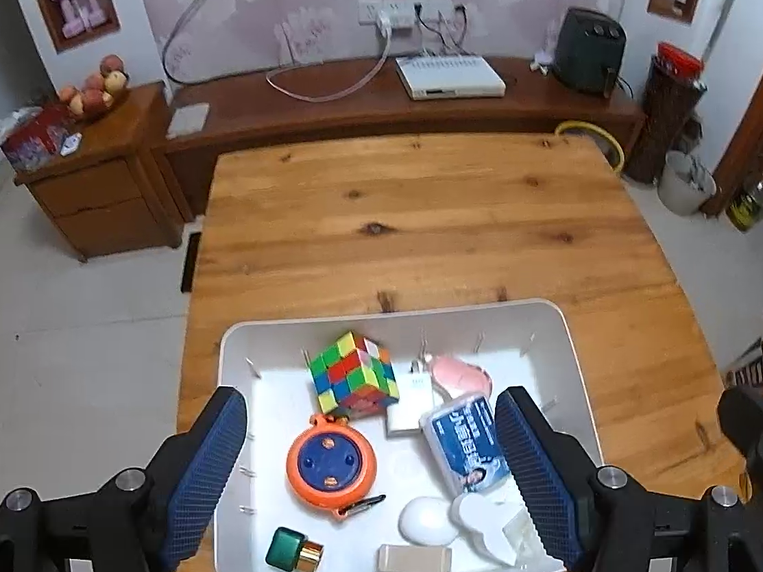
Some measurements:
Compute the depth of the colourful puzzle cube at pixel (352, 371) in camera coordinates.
350 millimetres

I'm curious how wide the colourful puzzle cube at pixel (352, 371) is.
72 millimetres

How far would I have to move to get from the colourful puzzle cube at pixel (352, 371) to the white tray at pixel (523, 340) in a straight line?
189 millimetres

